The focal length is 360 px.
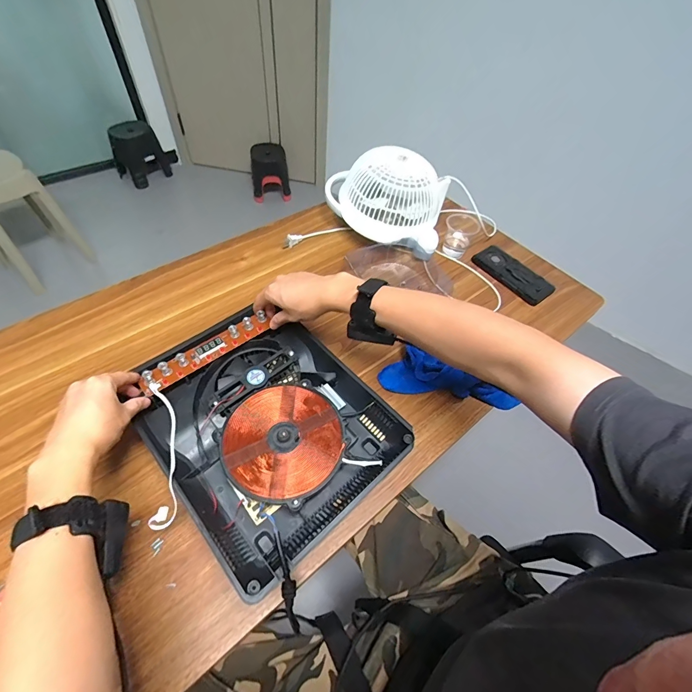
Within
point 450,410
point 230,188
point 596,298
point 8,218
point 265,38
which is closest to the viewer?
point 450,410

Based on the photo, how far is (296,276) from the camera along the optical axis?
0.523 metres

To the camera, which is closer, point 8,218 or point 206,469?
point 206,469

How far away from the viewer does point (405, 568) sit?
0.581 m

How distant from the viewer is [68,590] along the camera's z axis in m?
0.271

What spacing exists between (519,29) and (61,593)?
98.2cm

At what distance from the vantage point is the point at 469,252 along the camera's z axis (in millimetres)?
801

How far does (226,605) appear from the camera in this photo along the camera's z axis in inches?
16.22

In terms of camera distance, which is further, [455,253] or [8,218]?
[8,218]

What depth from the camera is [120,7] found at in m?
1.906

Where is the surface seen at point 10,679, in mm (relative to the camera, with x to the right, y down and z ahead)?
(-209, 207, 226)

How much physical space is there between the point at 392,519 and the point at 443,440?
0.181 metres

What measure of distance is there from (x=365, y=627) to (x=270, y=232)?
75.3cm

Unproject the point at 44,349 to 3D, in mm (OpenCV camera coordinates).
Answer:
(-483, 6, 582)

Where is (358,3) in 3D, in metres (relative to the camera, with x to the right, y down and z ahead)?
(0.047, -1.290, 1.369)

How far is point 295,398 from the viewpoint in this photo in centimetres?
50.6

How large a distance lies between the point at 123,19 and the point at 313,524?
2.719 meters

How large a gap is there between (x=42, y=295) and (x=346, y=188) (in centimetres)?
171.0

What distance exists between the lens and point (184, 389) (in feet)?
1.758

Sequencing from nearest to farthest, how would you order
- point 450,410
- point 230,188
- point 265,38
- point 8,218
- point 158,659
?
point 158,659
point 450,410
point 8,218
point 265,38
point 230,188

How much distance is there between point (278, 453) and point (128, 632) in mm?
234

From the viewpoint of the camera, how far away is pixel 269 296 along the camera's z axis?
0.522m

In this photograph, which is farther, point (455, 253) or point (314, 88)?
point (314, 88)
